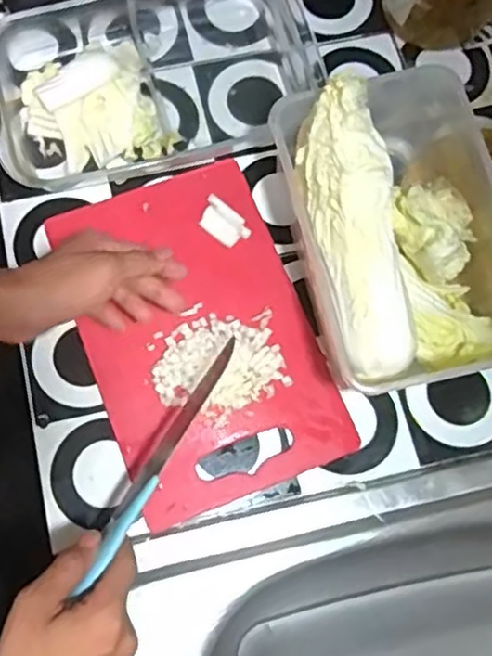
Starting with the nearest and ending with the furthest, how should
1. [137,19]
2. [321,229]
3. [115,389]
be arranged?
[321,229], [115,389], [137,19]

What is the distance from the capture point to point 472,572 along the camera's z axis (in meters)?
0.618

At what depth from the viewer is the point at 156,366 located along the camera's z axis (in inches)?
21.14

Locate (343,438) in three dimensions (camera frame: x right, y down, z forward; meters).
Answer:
(0.076, 0.088, 0.553)

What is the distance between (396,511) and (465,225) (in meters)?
0.228

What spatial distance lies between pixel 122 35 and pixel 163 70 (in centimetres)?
5.4

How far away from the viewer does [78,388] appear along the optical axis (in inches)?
21.44

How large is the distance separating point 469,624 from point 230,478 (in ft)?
0.650

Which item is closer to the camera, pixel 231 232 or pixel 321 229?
pixel 321 229

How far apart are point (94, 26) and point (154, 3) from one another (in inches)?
2.42

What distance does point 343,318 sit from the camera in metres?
0.495

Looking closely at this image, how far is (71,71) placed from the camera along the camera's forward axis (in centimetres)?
56.5

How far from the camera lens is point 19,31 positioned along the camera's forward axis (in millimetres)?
586

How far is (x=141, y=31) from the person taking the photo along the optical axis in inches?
23.64

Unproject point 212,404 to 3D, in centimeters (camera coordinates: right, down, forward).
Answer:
(-2.8, 5.9, 53.2)

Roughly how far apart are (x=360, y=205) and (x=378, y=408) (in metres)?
0.185

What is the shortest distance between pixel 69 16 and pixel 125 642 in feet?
1.688

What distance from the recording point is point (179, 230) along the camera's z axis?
57.4cm

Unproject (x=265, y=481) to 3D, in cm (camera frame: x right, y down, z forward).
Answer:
(1.4, 12.0, 54.2)

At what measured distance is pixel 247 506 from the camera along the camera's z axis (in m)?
0.539

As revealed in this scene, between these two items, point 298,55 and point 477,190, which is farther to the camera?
point 298,55

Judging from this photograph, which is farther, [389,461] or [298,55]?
[298,55]

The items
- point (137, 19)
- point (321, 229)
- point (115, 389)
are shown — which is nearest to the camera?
point (321, 229)
